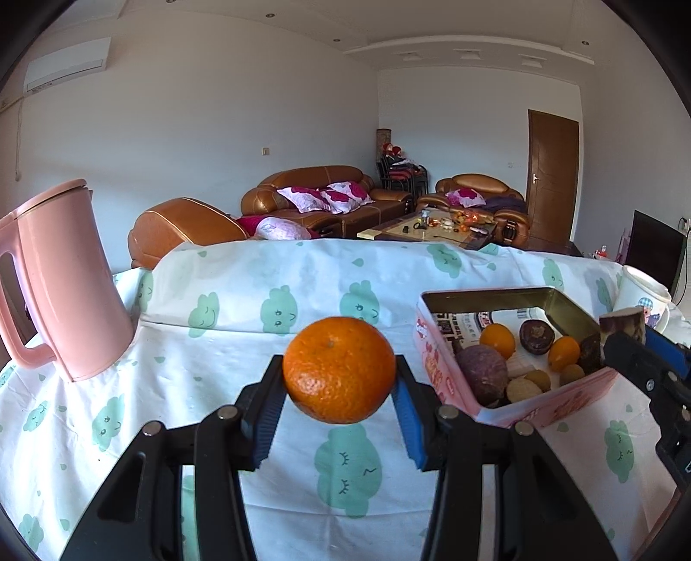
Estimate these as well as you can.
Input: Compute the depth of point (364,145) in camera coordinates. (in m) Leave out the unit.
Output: 3.77
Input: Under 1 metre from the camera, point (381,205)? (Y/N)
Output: N
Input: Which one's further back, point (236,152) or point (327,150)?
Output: point (327,150)
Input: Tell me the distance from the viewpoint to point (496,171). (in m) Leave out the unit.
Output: 3.25
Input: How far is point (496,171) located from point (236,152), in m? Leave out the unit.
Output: 3.66
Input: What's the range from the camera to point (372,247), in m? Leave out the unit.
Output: 0.32
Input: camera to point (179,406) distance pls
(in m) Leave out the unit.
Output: 0.18
